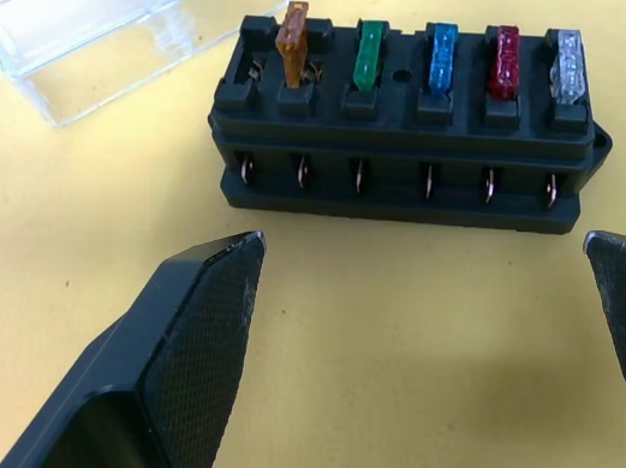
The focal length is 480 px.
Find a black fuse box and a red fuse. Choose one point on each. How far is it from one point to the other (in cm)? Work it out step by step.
Black fuse box: pixel (387, 151), depth ~ 11.2 cm
Red fuse: pixel (505, 73), depth ~ 10.4 cm
Gap in the image plane ~ 3.0 cm
Depth gap = 11.2 - 10.4 = 0.8 cm
Total distance = sqrt(gap in the image plane**2 + depth gap**2) = sqrt(3.0**2 + 0.8**2) = 3.1 cm
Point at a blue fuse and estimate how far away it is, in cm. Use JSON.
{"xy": [446, 31], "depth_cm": 11.2}
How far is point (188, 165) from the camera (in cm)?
13.9
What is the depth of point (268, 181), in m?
0.12
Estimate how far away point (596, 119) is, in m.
0.14
